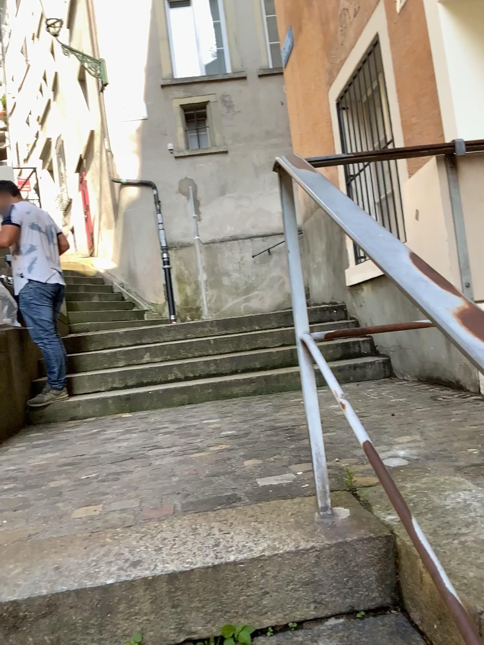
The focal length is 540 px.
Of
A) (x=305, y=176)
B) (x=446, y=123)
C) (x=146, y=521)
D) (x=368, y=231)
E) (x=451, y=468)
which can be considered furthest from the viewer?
(x=446, y=123)

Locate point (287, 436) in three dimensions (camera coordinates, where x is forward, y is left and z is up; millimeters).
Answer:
(2340, -193, -502)

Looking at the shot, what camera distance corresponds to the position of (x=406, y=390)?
316 centimetres

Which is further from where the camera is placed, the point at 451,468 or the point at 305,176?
the point at 451,468

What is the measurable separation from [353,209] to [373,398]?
7.39 ft

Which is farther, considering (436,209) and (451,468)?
(451,468)

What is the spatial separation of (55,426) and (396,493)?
3.02 metres

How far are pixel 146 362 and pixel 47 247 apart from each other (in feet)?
3.95

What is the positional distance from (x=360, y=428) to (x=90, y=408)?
280cm

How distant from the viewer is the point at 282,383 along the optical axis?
157 inches

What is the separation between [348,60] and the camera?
4195mm

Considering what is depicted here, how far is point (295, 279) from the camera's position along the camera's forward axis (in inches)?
54.5

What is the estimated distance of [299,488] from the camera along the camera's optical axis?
157 centimetres

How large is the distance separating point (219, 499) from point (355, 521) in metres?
0.44

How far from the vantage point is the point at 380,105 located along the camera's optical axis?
373 cm

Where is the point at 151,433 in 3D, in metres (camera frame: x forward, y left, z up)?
(2.84, 0.48, -0.60)

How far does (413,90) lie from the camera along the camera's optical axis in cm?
310

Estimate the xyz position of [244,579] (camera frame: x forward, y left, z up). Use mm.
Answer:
(1162, -3, -560)

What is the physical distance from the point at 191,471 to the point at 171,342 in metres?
2.87

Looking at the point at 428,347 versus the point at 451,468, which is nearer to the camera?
the point at 451,468

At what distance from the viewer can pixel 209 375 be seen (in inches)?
166

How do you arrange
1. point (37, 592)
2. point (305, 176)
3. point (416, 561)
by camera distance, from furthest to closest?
point (37, 592) > point (305, 176) > point (416, 561)

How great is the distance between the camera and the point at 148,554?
123 centimetres
